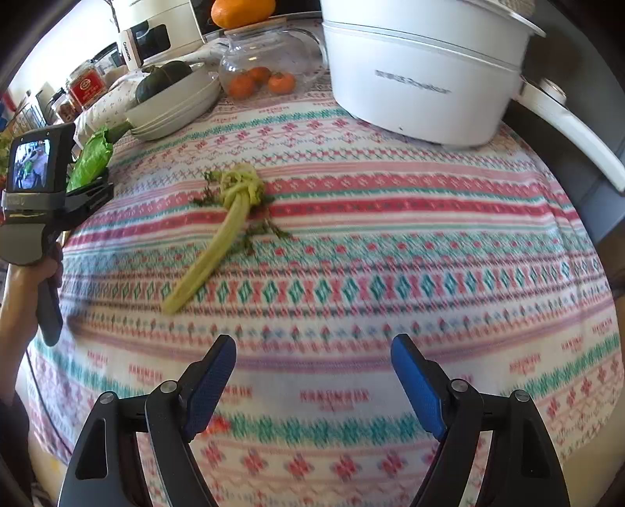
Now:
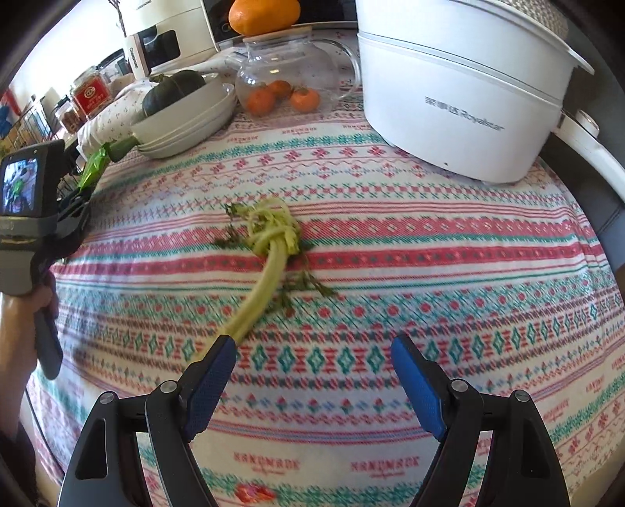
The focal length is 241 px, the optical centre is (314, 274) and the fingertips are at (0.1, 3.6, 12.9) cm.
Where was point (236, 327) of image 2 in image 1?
[202, 266]
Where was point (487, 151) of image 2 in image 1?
[438, 114]
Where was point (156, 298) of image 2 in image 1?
[142, 253]
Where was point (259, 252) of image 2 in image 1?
[228, 206]
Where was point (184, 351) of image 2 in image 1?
[162, 292]
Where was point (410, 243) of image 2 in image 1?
[361, 195]
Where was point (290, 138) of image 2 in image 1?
[265, 116]
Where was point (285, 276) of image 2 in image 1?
[248, 224]
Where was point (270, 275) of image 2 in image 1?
[232, 222]
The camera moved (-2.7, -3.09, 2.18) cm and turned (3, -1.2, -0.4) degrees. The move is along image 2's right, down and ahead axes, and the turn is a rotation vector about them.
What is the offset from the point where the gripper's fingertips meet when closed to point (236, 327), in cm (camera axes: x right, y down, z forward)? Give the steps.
Same point in image 1: (202, 266)
Lens distortion: too large to triangulate
Estimated depth ≈ 13.6 cm
Right of the camera ≈ -4.7 cm
Down from the camera ≈ 3.2 cm
From the fingertips = (right, down, depth) − fingertips = (-4.7, 3.2, 13.6) − (0.1, 3.6, 12.9) = (-4.8, -0.4, 0.7) cm
Between the fingers? maybe
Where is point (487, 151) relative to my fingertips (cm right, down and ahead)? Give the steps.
Same point in image 1: (438, 114)
Lens distortion: too large to triangulate
Estimated depth ≈ 14.0 cm
Right of the camera ≈ 14.3 cm
Down from the camera ≈ -10.1 cm
From the fingertips = (right, down, depth) − fingertips = (14.3, -10.1, 14.0) − (0.1, 3.6, 12.9) = (14.2, -13.7, 1.1) cm
Between the fingers? no
